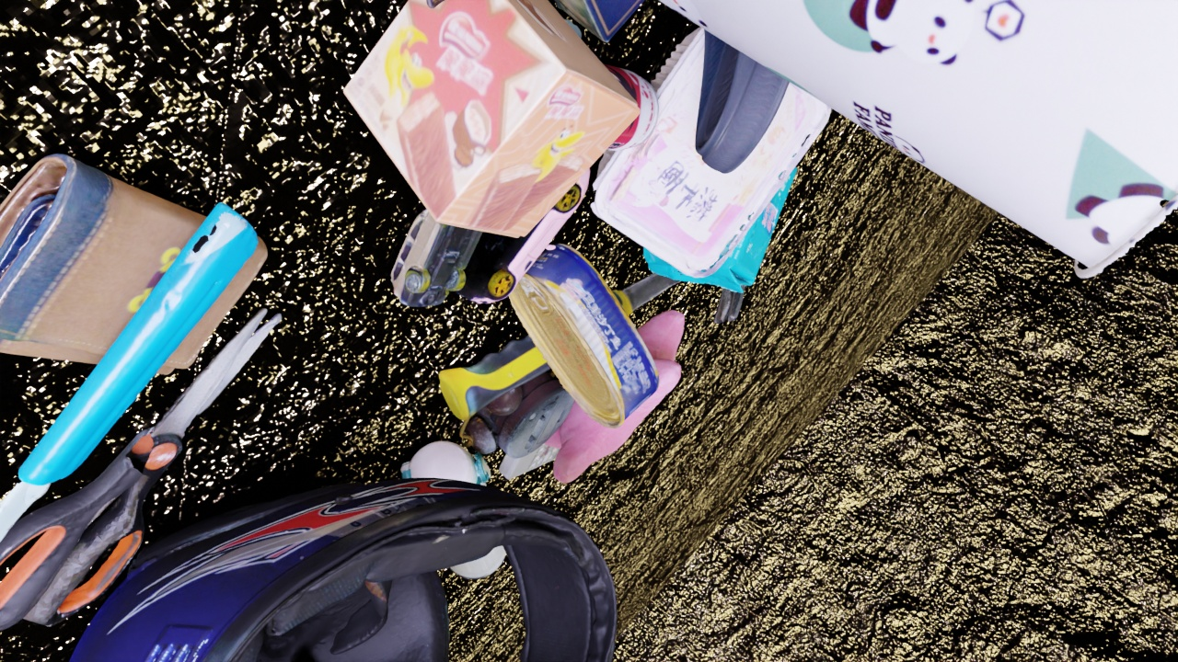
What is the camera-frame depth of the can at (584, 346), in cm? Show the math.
Edge pixels: (535, 262), (637, 408)
Physical span across the line of sight ≈ 14.0 cm
Span in the image = √((637 − 535)² + (408 − 262)²) = 178 px
Focal length ≈ 840 px
Depth = focal length × physical span ÷ span in the image = 840 × 14.0 ÷ 178 = 66.1 cm
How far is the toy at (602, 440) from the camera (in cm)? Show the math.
Edge pixels: (684, 324), (555, 479)
Physical span across the line of sight ≈ 19.8 cm
Span in the image = √((684 − 555)² + (479 − 324)²) = 202 px
Depth = focal length × physical span ÷ span in the image = 840 × 19.8 ÷ 202 = 82.3 cm
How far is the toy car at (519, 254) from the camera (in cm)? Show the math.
Edge pixels: (587, 171), (481, 303)
Physical span across the line of sight ≈ 11.3 cm
Span in the image = √((587 − 481)² + (303 − 171)²) = 169 px
Depth = focal length × physical span ÷ span in the image = 840 × 11.3 ÷ 169 = 56.2 cm
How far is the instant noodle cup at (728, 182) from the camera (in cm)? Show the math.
Edge pixels: (765, 67), (644, 249)
Physical span across the line of sight ≈ 16.4 cm
Span in the image = √((765 − 644)² + (249 − 67)²) = 219 px
Depth = focal length × physical span ÷ span in the image = 840 × 16.4 ÷ 219 = 62.9 cm
